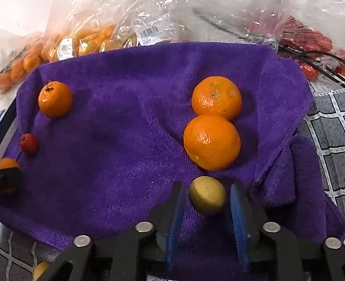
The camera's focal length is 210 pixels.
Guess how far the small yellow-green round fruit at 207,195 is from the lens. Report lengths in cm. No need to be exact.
11cm

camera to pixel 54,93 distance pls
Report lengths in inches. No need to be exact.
8in

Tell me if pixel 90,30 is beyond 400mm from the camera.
no

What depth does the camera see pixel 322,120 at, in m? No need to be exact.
0.15m

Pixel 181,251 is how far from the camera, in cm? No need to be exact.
12cm

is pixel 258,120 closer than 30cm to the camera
yes

